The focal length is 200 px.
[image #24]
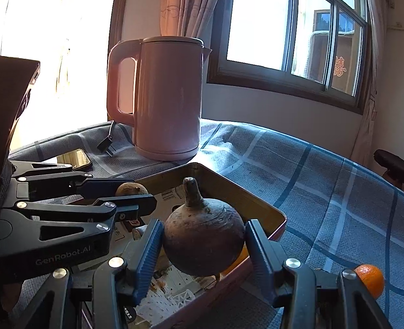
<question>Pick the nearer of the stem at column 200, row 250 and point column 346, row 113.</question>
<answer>The stem at column 200, row 250.</answer>
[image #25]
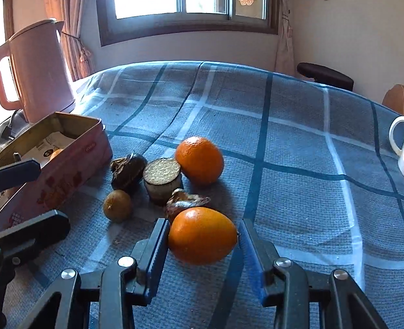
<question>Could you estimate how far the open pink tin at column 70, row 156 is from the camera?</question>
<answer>About 0.18 m.</answer>
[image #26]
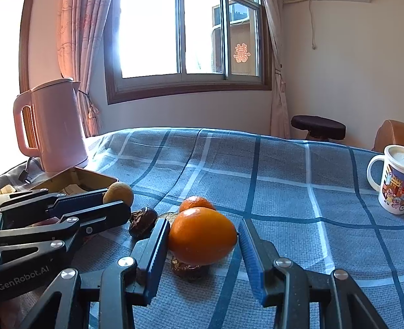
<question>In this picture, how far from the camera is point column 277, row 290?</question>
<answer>About 0.06 m.</answer>
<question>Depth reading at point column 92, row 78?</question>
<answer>About 0.96 m.</answer>
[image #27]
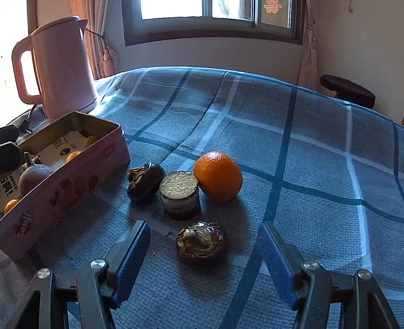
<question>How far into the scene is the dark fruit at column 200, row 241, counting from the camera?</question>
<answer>About 0.13 m.</answer>
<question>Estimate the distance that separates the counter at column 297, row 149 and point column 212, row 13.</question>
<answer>About 1.41 m.</answer>
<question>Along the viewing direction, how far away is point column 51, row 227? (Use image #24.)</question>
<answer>About 0.08 m.</answer>
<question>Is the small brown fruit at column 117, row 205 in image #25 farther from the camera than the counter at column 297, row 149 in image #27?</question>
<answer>No.</answer>
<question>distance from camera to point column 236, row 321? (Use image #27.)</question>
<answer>About 0.10 m.</answer>
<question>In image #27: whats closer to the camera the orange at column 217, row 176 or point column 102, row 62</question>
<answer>The orange at column 217, row 176.</answer>
